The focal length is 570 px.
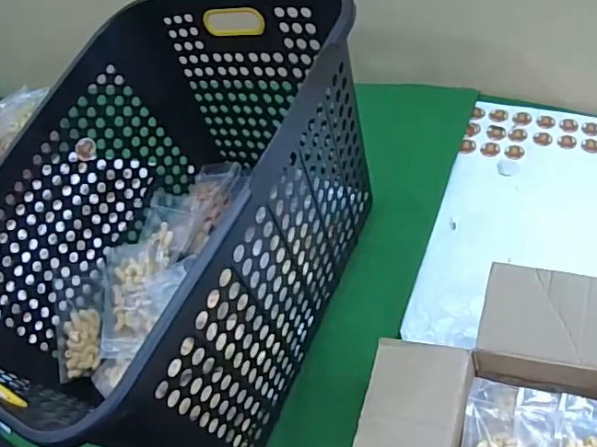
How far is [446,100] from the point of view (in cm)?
93.7

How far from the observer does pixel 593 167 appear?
78.4cm

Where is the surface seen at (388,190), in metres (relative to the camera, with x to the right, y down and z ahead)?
(0.137, -0.051, 0.868)

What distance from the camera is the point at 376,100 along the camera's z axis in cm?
97.7

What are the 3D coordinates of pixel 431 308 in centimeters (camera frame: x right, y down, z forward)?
(17.5, 11.2, 72.8)

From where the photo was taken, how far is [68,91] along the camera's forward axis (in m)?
0.767

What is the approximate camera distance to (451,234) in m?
0.793

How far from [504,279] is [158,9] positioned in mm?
606

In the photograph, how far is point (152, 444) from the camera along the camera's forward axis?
0.453 meters

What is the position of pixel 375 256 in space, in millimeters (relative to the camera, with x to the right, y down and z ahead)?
(110, 48, 800)

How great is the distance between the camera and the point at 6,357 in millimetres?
677

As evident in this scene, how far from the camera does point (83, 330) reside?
0.800 metres

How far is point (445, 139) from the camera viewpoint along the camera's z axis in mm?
892
